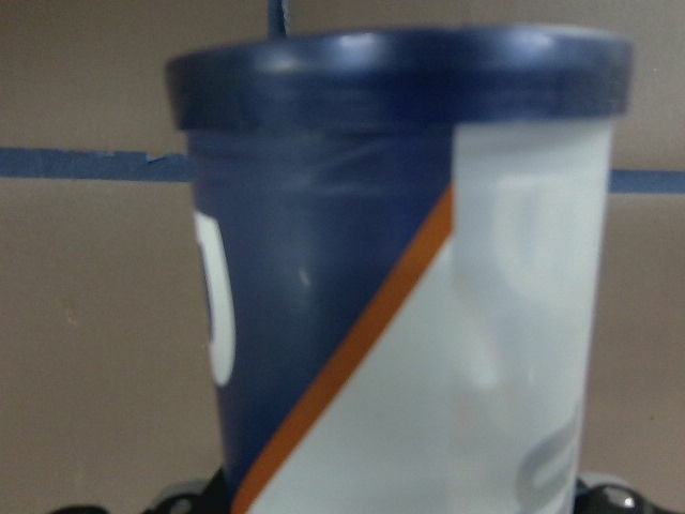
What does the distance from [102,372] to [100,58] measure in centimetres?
10.7

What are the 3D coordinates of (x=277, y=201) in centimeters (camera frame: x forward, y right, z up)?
(12.6, -1.7, 1.4)

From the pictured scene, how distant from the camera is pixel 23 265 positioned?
6.52 inches

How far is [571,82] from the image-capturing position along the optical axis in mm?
166

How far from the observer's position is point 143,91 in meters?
0.167

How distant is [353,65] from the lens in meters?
0.127

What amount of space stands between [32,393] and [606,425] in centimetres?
22.7

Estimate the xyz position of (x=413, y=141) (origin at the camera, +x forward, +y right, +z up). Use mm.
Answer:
(126, 18, 30)

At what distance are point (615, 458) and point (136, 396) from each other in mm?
201

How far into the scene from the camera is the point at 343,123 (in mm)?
123

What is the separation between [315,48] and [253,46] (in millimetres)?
23

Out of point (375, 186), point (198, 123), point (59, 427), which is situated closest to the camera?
point (375, 186)

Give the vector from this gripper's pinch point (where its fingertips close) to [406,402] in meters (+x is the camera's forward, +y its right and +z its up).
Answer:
(-0.036, 0.003, 0.022)

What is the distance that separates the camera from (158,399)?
0.585 ft

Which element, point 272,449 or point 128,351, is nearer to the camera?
point 272,449

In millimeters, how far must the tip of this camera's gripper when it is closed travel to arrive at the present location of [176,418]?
76

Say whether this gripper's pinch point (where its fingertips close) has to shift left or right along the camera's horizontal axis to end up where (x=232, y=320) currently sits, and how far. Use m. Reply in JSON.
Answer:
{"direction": "left", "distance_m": 0.043}

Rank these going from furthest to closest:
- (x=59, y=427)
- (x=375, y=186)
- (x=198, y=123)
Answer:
(x=59, y=427), (x=198, y=123), (x=375, y=186)

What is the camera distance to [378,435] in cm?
12.3

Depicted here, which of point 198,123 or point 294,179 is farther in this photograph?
point 198,123

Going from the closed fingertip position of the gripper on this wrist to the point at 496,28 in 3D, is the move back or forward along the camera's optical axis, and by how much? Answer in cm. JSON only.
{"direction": "forward", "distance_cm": 1.9}

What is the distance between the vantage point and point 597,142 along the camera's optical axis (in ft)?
0.577

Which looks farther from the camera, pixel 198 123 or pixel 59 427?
pixel 59 427

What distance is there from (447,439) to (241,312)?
0.209 feet

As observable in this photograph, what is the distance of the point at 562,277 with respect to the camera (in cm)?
15.6

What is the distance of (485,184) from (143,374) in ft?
0.433

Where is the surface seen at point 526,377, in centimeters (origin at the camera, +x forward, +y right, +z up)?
(14.5, 5.3, -3.5)
